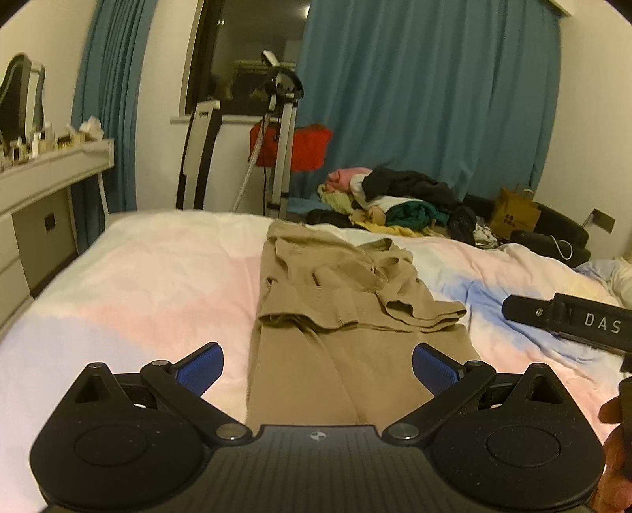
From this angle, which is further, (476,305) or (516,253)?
(516,253)

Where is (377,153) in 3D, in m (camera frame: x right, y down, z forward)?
(0.333, -0.709, 1.608)

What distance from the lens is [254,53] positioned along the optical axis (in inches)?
56.31

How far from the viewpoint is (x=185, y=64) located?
1.379m

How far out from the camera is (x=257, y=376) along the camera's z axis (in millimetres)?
271

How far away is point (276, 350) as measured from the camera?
1.008 feet

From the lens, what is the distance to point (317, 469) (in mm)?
49

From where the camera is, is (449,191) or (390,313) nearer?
(390,313)

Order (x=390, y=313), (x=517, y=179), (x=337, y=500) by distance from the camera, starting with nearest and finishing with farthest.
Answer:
1. (x=337, y=500)
2. (x=390, y=313)
3. (x=517, y=179)

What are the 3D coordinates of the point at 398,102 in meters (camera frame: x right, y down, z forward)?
(0.459, -1.011, 1.478)

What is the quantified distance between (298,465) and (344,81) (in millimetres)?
1810

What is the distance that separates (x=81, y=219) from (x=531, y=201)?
116.56 inches

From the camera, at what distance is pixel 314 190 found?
1.603m

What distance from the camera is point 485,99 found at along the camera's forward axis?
138.6 cm

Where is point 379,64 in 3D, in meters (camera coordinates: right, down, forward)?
(0.347, -1.221, 1.376)

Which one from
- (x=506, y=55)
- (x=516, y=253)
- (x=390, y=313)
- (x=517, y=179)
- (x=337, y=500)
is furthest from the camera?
(x=517, y=179)

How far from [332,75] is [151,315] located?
1622mm

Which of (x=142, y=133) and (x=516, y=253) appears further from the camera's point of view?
(x=142, y=133)

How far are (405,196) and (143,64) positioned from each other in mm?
1875

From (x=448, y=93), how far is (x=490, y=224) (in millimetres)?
845

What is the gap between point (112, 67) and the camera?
1.189 m

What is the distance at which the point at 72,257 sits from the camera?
5.028 ft

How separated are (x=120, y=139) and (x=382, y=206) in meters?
1.660
